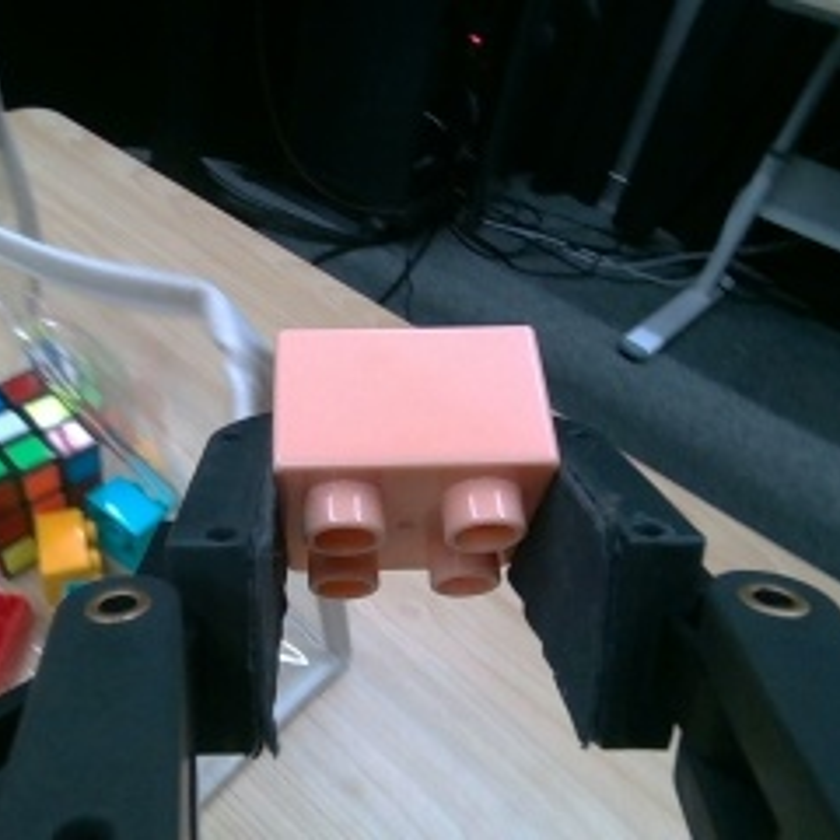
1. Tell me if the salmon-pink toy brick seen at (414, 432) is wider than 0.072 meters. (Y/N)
N
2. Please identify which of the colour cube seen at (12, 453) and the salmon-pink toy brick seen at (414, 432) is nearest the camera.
The salmon-pink toy brick
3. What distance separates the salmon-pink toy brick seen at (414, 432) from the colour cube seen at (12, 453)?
About 0.266 meters
